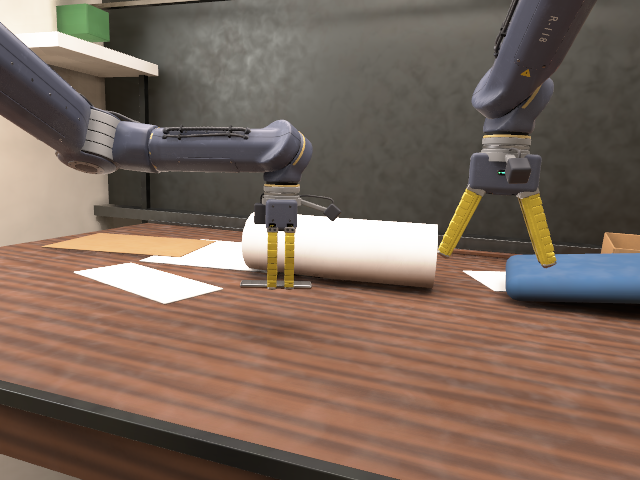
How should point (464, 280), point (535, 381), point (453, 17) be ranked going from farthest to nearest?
point (453, 17), point (464, 280), point (535, 381)

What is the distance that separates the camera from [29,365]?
2.136ft

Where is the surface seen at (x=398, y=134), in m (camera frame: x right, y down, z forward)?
(0.317, -0.426, 1.852)

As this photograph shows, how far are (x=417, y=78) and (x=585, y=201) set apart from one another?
0.778m

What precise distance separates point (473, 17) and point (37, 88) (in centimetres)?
157.3

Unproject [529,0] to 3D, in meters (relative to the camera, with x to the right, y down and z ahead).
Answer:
(0.229, -0.262, 0.500)

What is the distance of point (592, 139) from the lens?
164.2 cm

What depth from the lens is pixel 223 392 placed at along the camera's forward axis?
59.9 centimetres

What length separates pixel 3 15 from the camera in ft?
5.763

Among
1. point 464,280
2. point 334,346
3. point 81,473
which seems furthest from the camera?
point 464,280

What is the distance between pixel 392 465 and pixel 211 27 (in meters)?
2.041

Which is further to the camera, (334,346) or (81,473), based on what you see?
(334,346)

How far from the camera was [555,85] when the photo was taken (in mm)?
1654

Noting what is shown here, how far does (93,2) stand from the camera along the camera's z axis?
2.151 meters

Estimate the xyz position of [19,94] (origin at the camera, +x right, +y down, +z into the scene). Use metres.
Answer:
(-0.398, -0.193, 0.607)

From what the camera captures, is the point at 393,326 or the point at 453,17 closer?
the point at 393,326

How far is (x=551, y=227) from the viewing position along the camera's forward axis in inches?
67.89

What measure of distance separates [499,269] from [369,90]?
900 millimetres

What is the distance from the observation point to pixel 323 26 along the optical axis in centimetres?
188.4

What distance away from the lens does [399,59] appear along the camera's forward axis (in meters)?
1.809

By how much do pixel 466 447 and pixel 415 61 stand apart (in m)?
1.601

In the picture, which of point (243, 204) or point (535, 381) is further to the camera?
point (243, 204)

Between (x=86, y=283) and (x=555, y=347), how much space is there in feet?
3.287
